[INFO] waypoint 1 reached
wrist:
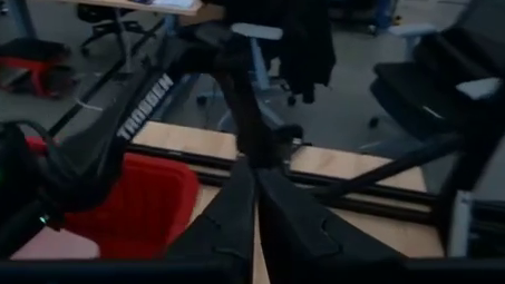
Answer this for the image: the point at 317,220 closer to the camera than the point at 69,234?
Yes
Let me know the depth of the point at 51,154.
0.365 m
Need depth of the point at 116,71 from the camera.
2.778 m
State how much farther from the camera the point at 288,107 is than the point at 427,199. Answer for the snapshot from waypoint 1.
1.848 m
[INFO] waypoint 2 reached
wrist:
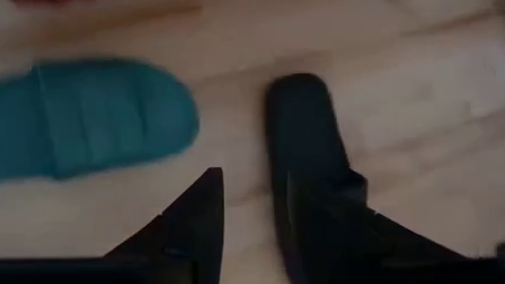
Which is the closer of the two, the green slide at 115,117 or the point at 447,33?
The green slide at 115,117
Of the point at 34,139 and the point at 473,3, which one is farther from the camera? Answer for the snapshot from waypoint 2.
The point at 473,3
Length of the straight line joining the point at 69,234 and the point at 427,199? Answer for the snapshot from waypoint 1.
0.709 m
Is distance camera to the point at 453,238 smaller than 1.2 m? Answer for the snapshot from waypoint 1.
Yes
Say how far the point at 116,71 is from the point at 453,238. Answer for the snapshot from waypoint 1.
2.643 m
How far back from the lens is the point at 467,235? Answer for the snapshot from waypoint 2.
0.522 m
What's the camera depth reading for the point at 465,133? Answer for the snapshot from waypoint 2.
0.528 m
